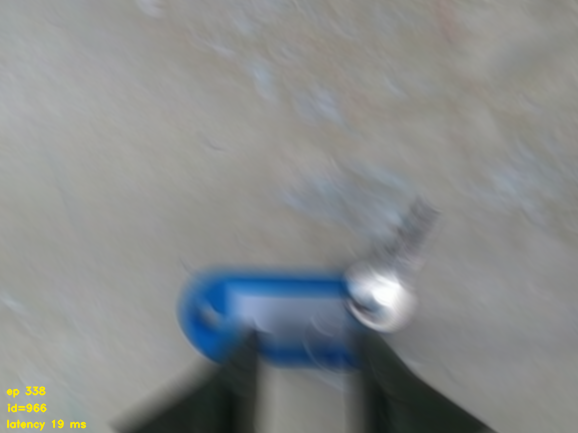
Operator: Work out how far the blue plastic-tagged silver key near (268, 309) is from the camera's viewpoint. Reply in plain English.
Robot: Close to 15.9 centimetres.
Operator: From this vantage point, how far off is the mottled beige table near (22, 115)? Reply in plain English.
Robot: About 14.9 centimetres from the camera.
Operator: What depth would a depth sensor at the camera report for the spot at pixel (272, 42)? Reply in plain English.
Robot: The camera is 14.3 centimetres from the spot at pixel (272, 42).
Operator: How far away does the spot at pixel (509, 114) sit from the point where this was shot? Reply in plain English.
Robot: The depth is 14.5 centimetres.
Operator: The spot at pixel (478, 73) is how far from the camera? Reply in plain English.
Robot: That's 14.3 centimetres.
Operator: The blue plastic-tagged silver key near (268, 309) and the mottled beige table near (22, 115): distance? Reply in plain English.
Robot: About 7.2 centimetres.
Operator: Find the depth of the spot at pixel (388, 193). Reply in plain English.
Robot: The depth is 15.1 centimetres.
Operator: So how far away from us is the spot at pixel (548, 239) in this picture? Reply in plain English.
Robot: That's 15.2 centimetres.
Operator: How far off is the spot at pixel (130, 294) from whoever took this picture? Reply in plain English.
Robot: Maybe 16.0 centimetres.
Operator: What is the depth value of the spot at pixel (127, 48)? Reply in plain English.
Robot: Depth: 14.5 centimetres.
